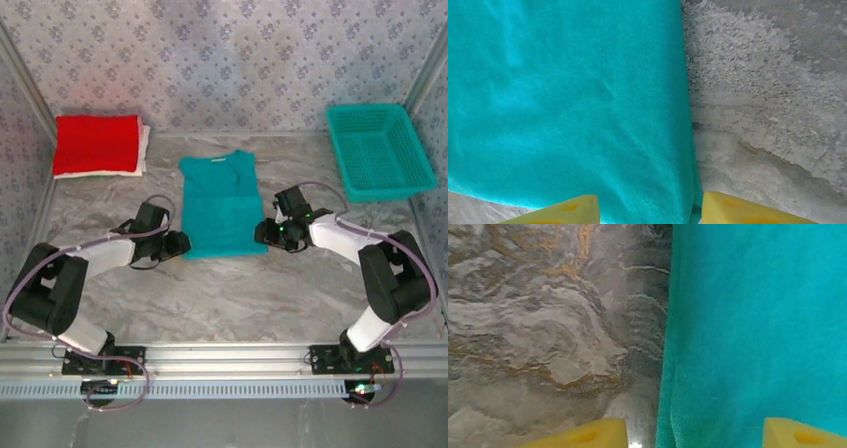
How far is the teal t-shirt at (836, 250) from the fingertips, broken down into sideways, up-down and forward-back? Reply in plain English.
In the end effector's own frame, reaching the teal t-shirt at (836, 250) takes a move of 3.9 cm to the right, 3.4 cm up and 3.6 cm forward.
